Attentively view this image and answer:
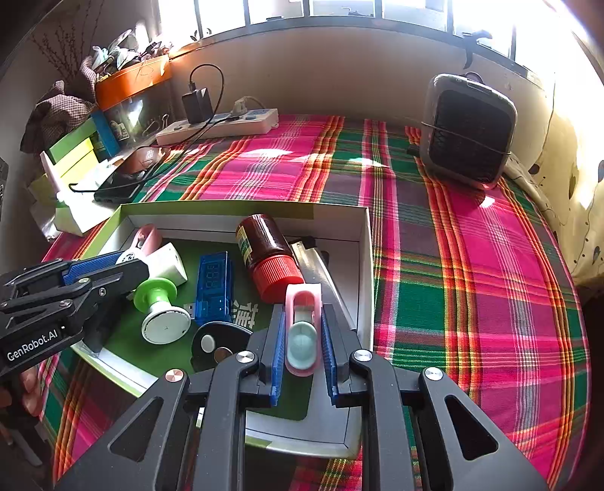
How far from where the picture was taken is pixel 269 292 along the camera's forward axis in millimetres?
131

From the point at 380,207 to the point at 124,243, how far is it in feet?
0.880

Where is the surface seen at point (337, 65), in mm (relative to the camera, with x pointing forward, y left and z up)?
(338, -72, 364)

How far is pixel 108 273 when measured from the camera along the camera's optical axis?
0.104 m

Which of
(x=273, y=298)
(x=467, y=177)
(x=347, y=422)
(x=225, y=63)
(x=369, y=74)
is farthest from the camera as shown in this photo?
(x=225, y=63)

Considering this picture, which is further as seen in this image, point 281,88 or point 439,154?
point 281,88

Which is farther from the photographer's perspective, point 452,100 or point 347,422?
point 452,100

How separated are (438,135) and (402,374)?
0.850 ft

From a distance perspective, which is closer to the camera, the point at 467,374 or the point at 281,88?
the point at 467,374

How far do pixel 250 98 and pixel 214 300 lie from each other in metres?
0.408

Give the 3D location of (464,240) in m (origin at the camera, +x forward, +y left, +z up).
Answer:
(0.175, -0.151, 0.012)

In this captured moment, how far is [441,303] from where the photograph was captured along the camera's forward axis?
0.141m

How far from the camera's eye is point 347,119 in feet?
1.241

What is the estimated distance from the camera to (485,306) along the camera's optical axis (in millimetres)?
133

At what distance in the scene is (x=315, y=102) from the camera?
41.1cm

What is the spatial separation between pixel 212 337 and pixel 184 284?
0.068 meters

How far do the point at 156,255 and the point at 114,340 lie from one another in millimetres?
79

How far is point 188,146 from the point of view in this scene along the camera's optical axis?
0.350m

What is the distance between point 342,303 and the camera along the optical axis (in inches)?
5.47

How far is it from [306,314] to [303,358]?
0.075 ft

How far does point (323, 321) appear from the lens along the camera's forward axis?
10.5cm

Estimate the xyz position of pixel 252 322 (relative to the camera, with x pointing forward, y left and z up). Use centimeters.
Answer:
(14.1, 3.1, -4.4)

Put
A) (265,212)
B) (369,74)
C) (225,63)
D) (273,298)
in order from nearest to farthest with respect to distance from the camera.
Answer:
1. (273,298)
2. (265,212)
3. (369,74)
4. (225,63)
